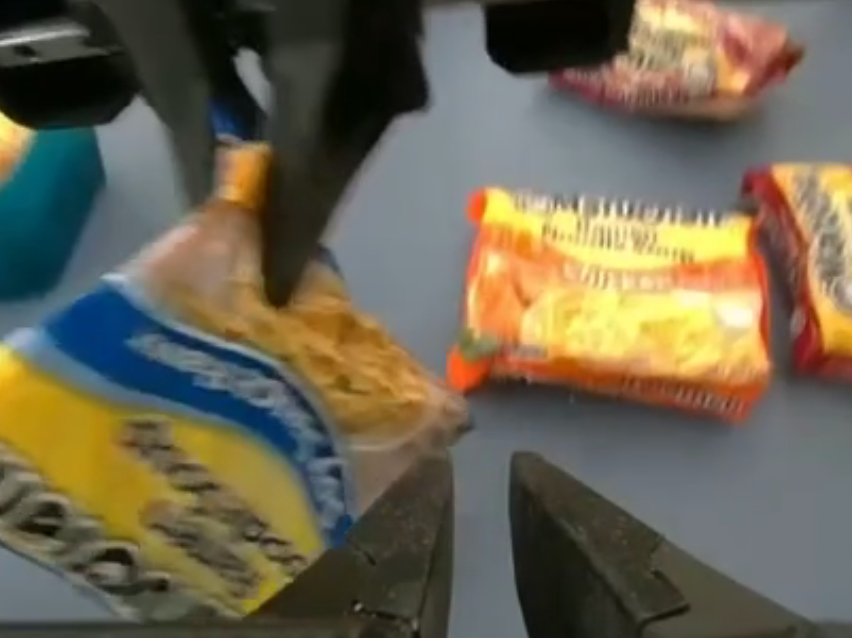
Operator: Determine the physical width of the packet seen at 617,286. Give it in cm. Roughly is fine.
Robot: About 12 cm.
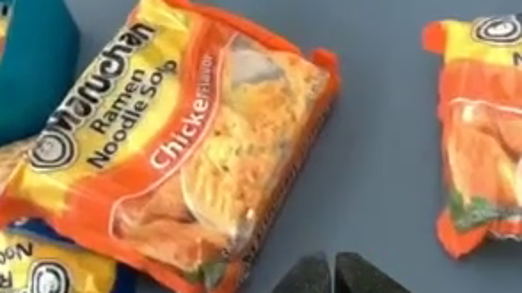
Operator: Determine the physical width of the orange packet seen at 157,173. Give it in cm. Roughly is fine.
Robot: About 11 cm.
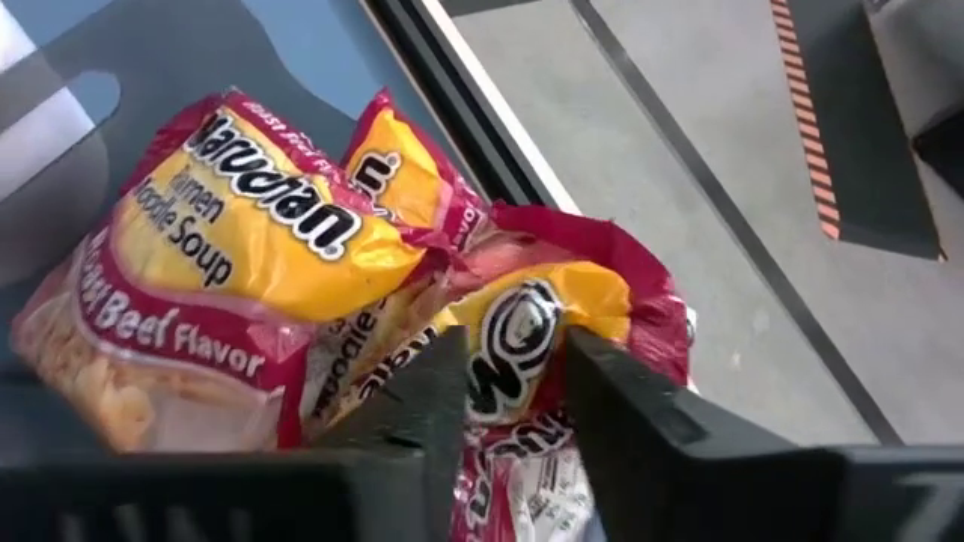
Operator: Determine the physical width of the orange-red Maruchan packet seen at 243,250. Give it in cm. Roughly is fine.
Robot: About 8 cm.
